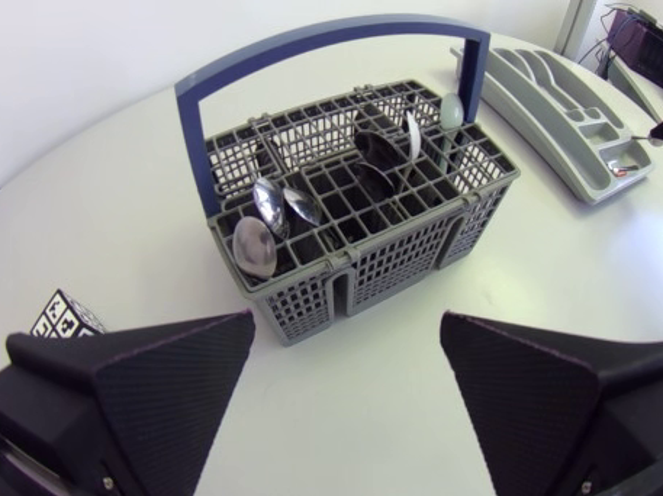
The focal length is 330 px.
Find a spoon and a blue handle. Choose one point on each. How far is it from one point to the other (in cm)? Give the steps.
Spoon: at (253, 241), depth ≈ 16.3 cm
Blue handle: at (347, 29), depth ≈ 13.8 cm
Difference across the image ≈ 11.4 cm
Depth difference = 16.3 - 13.8 = 2.5 cm
Straight-line distance = √(difference across the image² + depth difference²) = √(11.4² + 2.5²) = 11.7 cm
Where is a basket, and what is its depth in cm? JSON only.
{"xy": [382, 241], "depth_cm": 19.2}
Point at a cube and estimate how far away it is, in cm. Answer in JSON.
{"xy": [79, 327], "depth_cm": 20.5}
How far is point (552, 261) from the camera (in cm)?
32.0
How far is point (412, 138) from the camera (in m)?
0.22
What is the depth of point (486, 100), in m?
0.48
